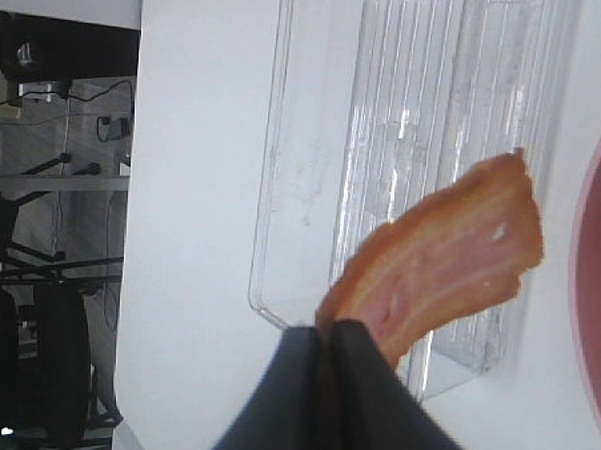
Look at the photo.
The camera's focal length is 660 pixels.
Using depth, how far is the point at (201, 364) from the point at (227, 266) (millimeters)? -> About 92 mm
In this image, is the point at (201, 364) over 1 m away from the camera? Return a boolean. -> False
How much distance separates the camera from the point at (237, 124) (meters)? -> About 0.469 m
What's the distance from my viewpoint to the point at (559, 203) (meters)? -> About 0.258 m
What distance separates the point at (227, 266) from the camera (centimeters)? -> About 49.0 cm
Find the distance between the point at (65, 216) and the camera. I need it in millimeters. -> About 3139 mm
